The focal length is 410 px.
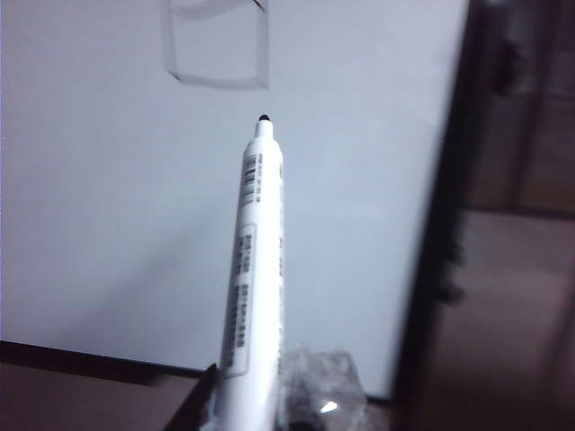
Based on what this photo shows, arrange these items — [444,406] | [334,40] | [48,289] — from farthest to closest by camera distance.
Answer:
1. [444,406]
2. [48,289]
3. [334,40]

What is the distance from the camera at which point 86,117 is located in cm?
45.1

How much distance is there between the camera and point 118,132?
45.4 cm

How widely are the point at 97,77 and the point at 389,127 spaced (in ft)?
1.02

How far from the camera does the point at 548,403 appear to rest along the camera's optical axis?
56.01 inches

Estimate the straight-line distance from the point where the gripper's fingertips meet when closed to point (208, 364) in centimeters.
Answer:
51.0

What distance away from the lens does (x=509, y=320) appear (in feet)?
6.13

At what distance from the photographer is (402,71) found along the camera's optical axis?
1.310 feet

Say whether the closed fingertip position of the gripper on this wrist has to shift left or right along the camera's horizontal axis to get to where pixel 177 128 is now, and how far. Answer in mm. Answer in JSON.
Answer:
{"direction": "left", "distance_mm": 117}

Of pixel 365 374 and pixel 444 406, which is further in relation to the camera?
pixel 444 406

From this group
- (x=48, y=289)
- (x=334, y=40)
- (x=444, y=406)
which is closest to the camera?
(x=334, y=40)

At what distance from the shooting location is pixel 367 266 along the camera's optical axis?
18.88 inches

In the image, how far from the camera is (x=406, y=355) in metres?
0.51

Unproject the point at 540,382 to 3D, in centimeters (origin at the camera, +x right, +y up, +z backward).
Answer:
(91.9, -62.6, -151.8)

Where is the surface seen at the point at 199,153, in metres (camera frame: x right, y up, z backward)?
(-0.104, 0.067, -0.455)

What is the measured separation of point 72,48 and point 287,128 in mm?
238

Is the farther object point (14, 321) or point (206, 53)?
point (14, 321)

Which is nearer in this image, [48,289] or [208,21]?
[208,21]

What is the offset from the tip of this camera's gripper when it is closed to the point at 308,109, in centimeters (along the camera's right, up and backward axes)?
(2.5, 14.5, -32.7)

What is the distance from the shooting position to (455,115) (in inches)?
16.04

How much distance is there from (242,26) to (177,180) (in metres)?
0.18

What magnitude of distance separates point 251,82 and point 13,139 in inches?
11.31

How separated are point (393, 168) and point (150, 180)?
0.900 ft

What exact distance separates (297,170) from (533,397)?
4.908 ft

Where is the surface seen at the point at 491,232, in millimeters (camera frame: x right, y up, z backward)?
(1250, -113, -2576)

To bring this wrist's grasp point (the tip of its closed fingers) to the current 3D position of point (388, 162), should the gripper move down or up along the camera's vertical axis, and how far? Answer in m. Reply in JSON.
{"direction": "up", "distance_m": 0.092}

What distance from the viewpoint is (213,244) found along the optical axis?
1.627ft
